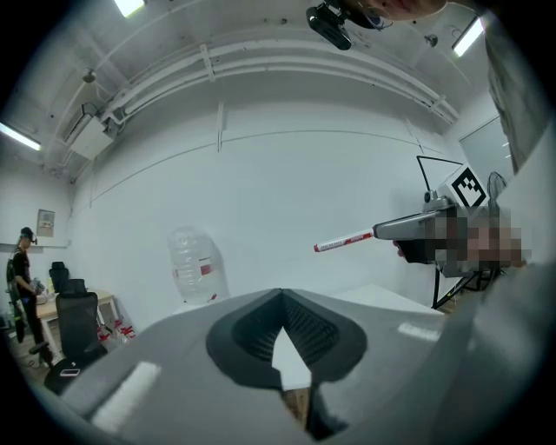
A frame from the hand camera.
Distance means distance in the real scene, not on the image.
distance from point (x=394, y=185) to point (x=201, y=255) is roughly 169 centimetres
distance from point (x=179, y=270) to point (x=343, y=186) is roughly 128 centimetres
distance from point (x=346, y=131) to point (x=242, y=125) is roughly 99 centimetres
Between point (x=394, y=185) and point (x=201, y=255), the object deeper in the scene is point (x=394, y=185).
